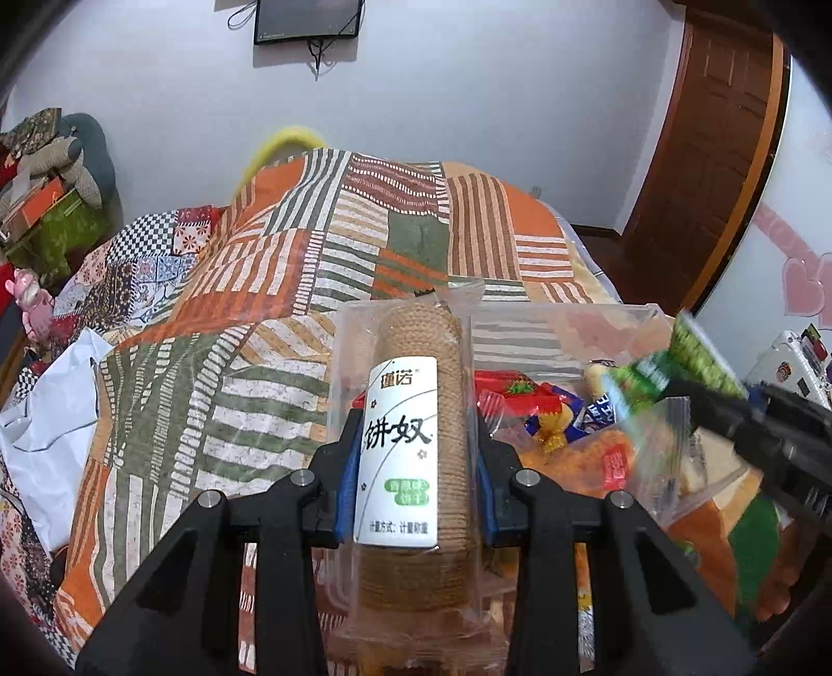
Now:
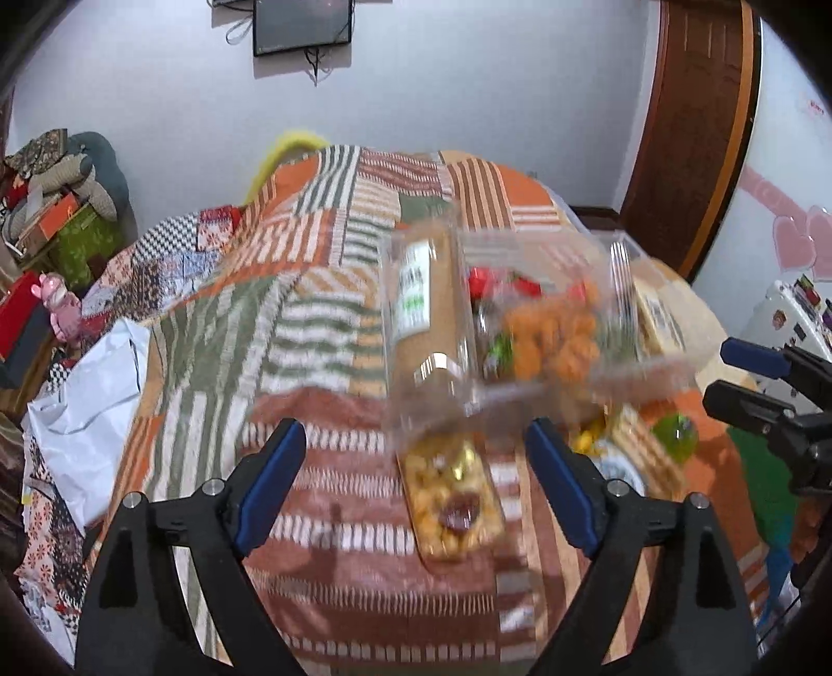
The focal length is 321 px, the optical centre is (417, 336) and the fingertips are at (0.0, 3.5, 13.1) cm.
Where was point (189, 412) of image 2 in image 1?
[125, 494]
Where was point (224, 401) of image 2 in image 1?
[158, 493]
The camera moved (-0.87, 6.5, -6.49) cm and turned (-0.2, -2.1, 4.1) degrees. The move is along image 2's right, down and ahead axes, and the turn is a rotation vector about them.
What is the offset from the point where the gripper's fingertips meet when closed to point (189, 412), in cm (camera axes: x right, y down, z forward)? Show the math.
Same point in image 1: (125, 494)
Lens distortion: too large to triangulate
Estimated depth: about 20.6 cm
Right of the camera: about -18.5 cm
Down from the camera: about 6.1 cm
Offset = (right, down, depth) - fingertips = (-18.5, 6.1, 20.6) - (0.0, 3.5, 13.1) = (-18.5, 2.6, 7.5) cm
If I closed now, would that point be between the fingertips? no
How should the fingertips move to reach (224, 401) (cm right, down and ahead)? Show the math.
Same point in image 1: (158, 493)
Lens distortion: too large to triangulate
Estimated depth: about 21.1 cm
Right of the camera: about -14.9 cm
Down from the camera: about 5.0 cm
Offset = (right, down, depth) - fingertips = (-14.9, 5.0, 21.1) - (0.0, 3.5, 13.1) = (-14.9, 1.5, 8.0) cm
If I closed now, would that point be between the fingertips? no
